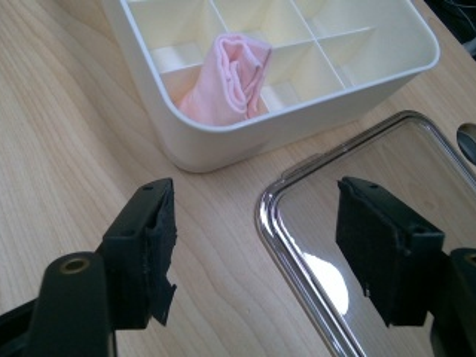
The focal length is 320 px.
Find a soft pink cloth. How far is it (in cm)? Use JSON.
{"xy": [228, 82], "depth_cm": 18.4}
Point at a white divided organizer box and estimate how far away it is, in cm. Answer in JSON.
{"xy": [213, 145], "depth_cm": 17.7}
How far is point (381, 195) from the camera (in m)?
0.09
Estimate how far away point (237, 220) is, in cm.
22.5
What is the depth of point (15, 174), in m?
0.20
